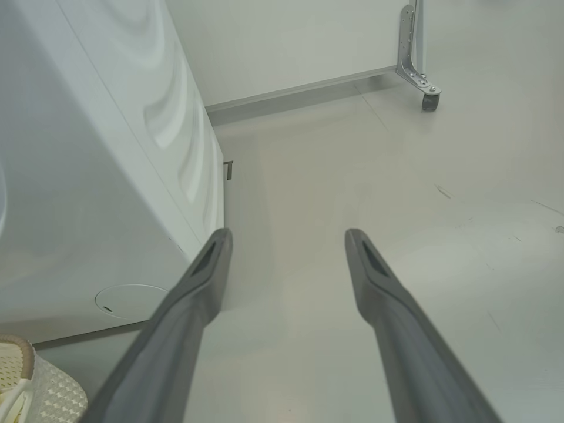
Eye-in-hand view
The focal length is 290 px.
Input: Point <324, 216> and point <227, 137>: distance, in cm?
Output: Best guess: 52 centimeters.
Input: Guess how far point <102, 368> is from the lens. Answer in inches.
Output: About 17 inches from the camera.
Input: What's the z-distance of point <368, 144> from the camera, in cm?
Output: That's 79 centimeters.
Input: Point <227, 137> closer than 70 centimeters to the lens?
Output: No.
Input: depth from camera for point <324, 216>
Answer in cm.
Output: It's roughly 62 centimeters from the lens.
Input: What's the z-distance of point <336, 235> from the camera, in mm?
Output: 578 millimeters.
